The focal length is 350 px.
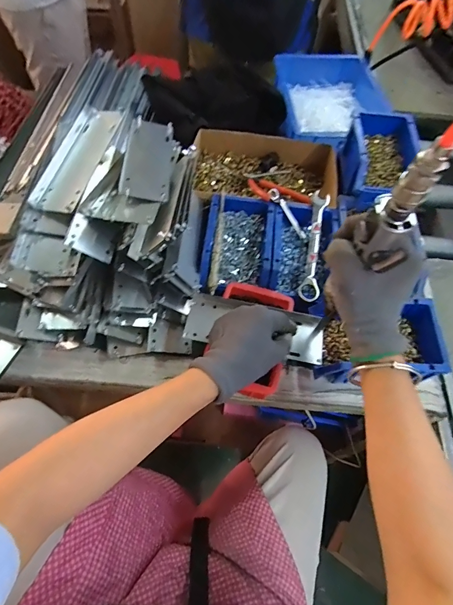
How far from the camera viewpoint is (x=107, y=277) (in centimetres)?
49.1

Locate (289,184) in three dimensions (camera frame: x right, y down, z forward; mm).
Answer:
(122, -227, 677)

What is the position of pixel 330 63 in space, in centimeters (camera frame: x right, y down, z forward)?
(23.3, -53.3, 78.5)

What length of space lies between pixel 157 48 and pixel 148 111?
1.21m

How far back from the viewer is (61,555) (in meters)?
0.41

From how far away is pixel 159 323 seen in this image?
1.697 feet

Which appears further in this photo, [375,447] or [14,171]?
[14,171]

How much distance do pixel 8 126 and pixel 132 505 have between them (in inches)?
31.73

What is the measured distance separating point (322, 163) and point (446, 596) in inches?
25.44

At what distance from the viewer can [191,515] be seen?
0.62 metres

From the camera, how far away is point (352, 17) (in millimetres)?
1102

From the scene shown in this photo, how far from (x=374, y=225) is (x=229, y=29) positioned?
0.95 metres

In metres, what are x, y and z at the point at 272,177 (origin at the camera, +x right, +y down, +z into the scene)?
(0.088, -0.240, 0.678)

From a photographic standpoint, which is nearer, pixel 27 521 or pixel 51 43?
pixel 27 521

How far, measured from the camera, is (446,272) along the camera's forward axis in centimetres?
62.6

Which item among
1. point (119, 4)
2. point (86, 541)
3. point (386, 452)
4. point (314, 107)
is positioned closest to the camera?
point (386, 452)

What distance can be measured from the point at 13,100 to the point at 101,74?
26.5 centimetres

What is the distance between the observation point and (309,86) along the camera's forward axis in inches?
32.37

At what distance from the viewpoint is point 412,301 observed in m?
0.48

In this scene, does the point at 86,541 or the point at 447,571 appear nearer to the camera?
the point at 447,571

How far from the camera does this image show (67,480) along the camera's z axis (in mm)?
296

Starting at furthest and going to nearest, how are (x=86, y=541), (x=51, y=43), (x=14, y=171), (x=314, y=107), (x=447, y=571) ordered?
1. (x=51, y=43)
2. (x=314, y=107)
3. (x=14, y=171)
4. (x=86, y=541)
5. (x=447, y=571)

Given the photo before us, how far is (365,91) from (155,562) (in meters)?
0.99
